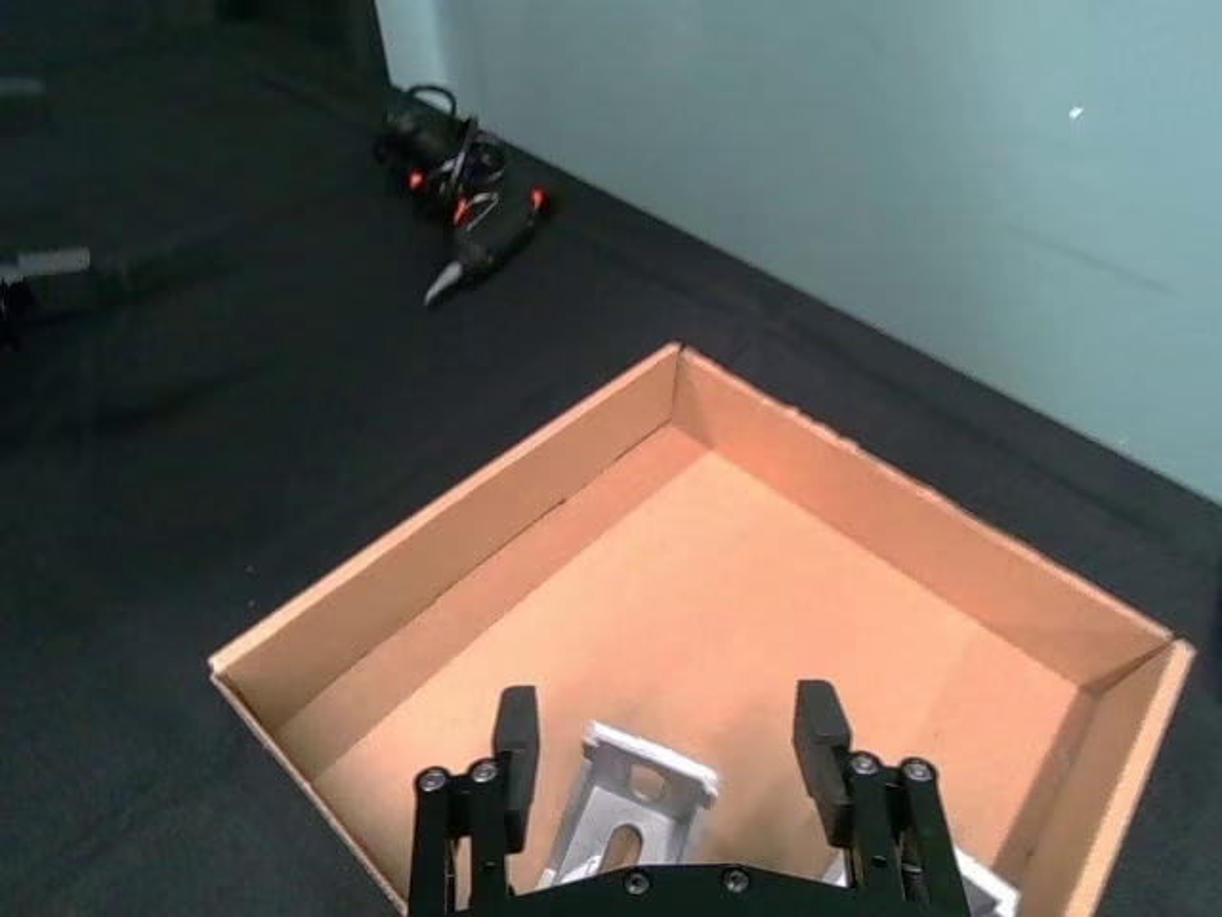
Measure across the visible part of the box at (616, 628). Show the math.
Actual size ~ 26.9 cm
Endpoints: (257, 625), (1169, 633)
Size in pixels = sqrt((1169 - 257)**2 + (633 - 625)**2) = 912 px
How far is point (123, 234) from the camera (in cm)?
40.5
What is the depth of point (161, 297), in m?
0.368
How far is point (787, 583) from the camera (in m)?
0.276
